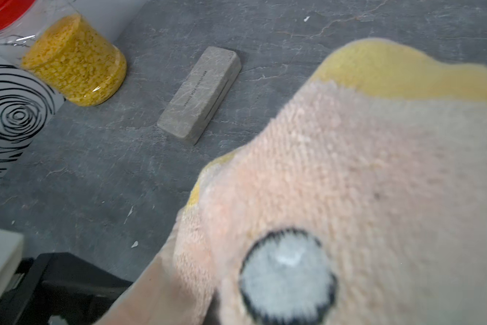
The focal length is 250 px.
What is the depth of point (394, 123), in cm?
6.0
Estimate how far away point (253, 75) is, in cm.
41.8
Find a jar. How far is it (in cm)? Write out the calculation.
Location: (47, 40)
Endpoints: (24, 69), (71, 6)
Apparent size = √((71 - 24)² + (69 - 6)²) = 79 px
Real size ≈ 12.5 cm
Depth = focal length · real size / apparent size = 250 · 12.5 / 79 = 39.6 cm
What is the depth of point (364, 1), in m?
0.416
